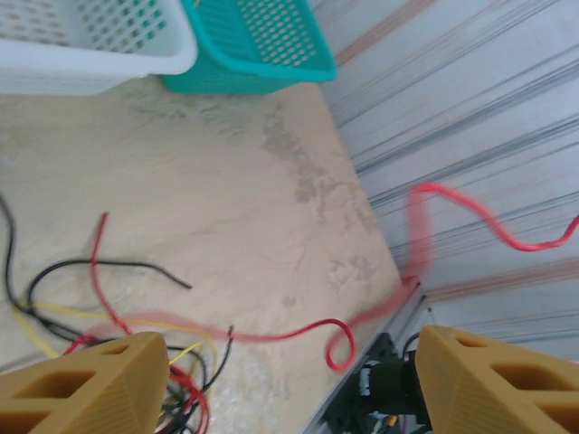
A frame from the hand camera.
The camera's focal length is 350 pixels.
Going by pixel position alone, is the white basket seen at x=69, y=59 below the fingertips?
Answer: No.
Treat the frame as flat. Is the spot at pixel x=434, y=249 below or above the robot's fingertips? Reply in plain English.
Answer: In the frame, the spot at pixel x=434, y=249 is above the robot's fingertips.
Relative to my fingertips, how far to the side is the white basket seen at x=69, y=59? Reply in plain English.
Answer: Just about 13.0 centimetres left.
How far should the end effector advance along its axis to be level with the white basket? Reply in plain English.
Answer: Something like 15.5 centimetres.
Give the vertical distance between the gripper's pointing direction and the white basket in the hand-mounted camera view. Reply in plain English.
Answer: The white basket is 6.4 centimetres up.
